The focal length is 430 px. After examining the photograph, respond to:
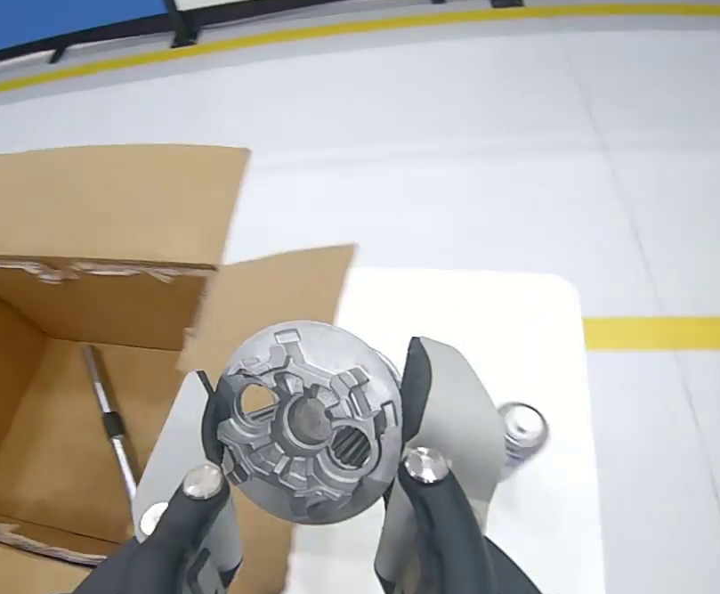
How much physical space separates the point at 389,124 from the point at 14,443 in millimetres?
1520

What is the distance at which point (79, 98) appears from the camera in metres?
1.971

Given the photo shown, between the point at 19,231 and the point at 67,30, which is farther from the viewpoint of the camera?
the point at 67,30

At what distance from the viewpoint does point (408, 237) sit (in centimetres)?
134.1

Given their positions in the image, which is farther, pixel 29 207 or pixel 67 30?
pixel 67 30

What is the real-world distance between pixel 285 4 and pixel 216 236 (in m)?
2.162

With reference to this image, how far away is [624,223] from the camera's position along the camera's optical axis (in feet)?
4.306

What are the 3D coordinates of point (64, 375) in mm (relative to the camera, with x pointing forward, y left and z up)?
(480, 356, -96)

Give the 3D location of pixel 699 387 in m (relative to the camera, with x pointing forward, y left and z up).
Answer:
(1.000, -0.784, -0.211)

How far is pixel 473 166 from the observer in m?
1.491

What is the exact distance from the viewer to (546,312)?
19.09 inches

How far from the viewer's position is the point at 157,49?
2131 mm

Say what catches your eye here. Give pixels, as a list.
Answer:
- round metal hub [295, 454]

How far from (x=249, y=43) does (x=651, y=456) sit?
7.225ft

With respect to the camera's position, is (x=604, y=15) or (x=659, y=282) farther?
(x=604, y=15)

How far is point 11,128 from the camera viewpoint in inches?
74.98

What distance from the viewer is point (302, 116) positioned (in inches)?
67.74

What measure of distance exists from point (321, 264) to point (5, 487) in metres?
0.435
